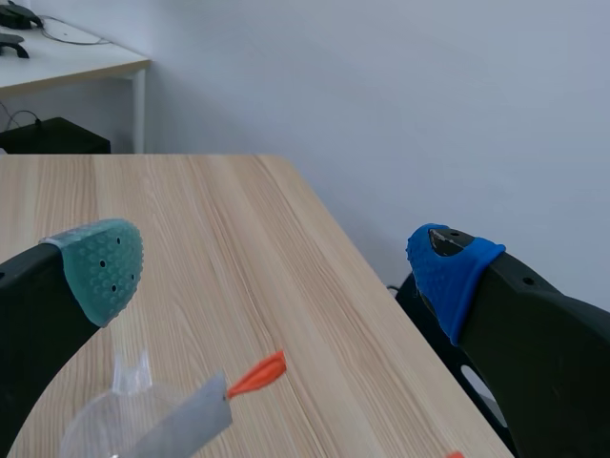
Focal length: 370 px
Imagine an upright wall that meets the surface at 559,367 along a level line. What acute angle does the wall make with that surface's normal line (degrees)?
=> 80 degrees
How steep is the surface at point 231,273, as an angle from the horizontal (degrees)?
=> 0 degrees
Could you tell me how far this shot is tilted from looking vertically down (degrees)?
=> 53 degrees
